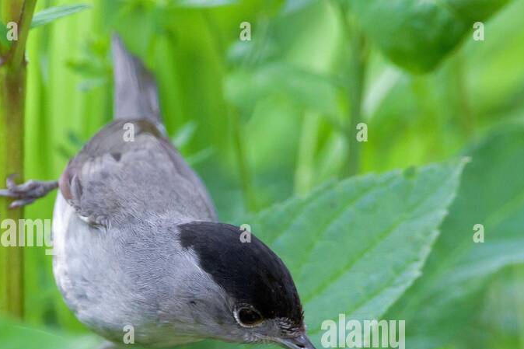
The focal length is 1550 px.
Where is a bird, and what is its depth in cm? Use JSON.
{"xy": [154, 249], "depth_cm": 24.8}
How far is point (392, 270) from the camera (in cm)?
24.4
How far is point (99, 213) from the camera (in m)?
0.247
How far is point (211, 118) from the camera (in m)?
0.333
